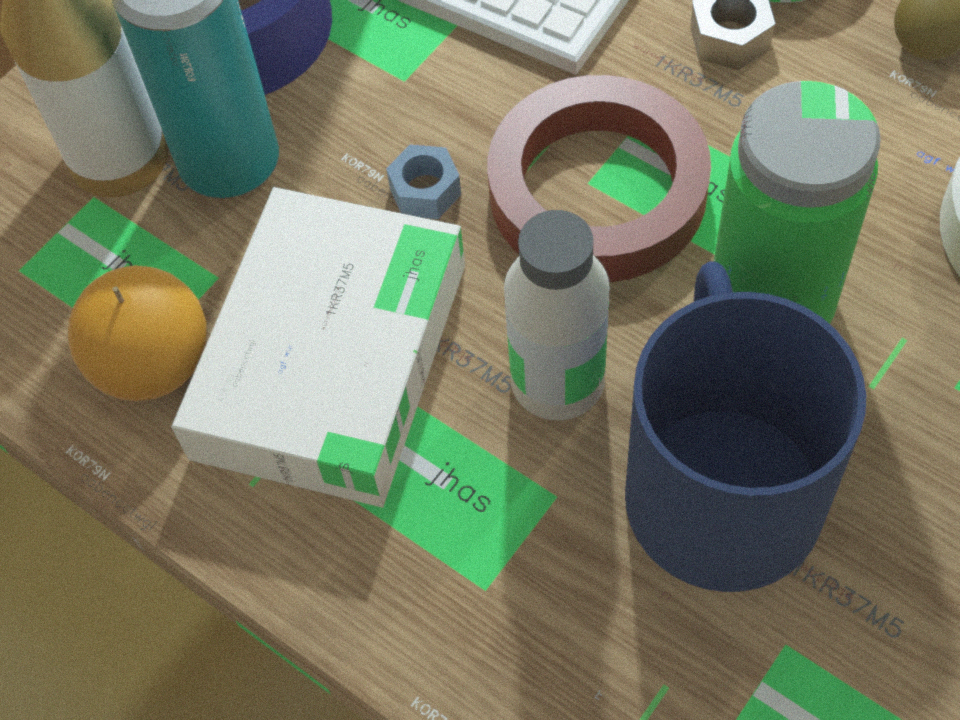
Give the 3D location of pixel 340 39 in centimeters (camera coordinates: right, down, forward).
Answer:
(-7.6, -17.4, 79.4)

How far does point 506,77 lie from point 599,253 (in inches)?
5.42

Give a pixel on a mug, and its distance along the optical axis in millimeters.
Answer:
(740,427), 665 millimeters

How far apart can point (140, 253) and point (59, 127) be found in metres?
0.07

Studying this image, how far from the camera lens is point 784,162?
22.84 inches

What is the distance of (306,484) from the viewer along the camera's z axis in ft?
2.17

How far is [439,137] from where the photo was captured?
2.489 feet

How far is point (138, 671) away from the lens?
1352mm

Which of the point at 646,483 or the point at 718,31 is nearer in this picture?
the point at 646,483

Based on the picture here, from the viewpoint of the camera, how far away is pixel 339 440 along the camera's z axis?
63.7cm

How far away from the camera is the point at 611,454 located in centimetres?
66.6

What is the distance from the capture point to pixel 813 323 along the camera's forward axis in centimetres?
57.8

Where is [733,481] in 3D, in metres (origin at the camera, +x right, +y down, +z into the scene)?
(0.113, 0.054, 0.652)

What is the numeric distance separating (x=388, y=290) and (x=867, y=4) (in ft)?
1.04

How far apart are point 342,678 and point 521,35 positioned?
350mm

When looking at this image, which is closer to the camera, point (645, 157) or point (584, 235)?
point (584, 235)

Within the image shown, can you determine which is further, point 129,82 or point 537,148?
point 537,148

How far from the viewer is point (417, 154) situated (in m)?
0.73
